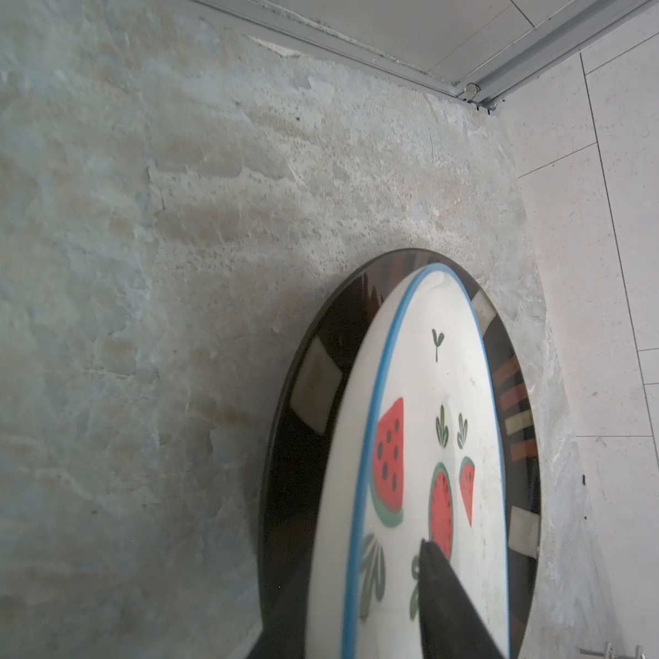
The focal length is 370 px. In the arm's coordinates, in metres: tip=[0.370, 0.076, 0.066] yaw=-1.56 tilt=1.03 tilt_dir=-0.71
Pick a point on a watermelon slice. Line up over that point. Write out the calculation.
Watermelon slice: pixel (441, 513)
Going straight down, the gripper lands at: (251, 530)
Gap right in the picture ≈ 0.072 m
Gap up in the picture ≈ 0.000 m
Picture right, in the arm's axes = (cos(yaw), sin(yaw)) = (cos(-1.56), sin(-1.56)) = (0.011, -1.000)
Picture up, in the arm's axes = (-sin(yaw), cos(yaw)) = (1.000, 0.011)
Move = gap right × picture right + gap up × picture up = 0.072 × (0.011, -1.000) + 0.000 × (1.000, 0.011) = (0.001, -0.072) m
Goal = tip + move = (0.370, 0.076) + (0.001, -0.072) = (0.371, 0.004) m
Length of the move = √(0.001² + (-0.072)²) = 0.072 m
Already lined up (within 0.02 m)? 0.072 ≥ 0.02, so no
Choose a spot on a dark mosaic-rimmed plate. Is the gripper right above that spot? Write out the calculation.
Dark mosaic-rimmed plate: pixel (313, 390)
Going straight down, the gripper lands at: (251, 530)
Gap right in the picture ≈ 0.002 m
Gap up in the picture ≈ 0.044 m
Picture right, in the arm's axes = (cos(yaw), sin(yaw)) = (cos(-1.56), sin(-1.56)) = (0.011, -1.000)
Picture up, in the arm's axes = (-sin(yaw), cos(yaw)) = (1.000, 0.011)
Move = gap right × picture right + gap up × picture up = 0.002 × (0.011, -1.000) + 0.044 × (1.000, 0.011) = (0.044, -0.002) m
Goal = tip + move = (0.370, 0.076) + (0.044, -0.002) = (0.414, 0.074) m
Length of the move = √(0.044² + (-0.002)²) = 0.044 m
Lined up (within 0.02 m)? 0.044 ≥ 0.02, so no
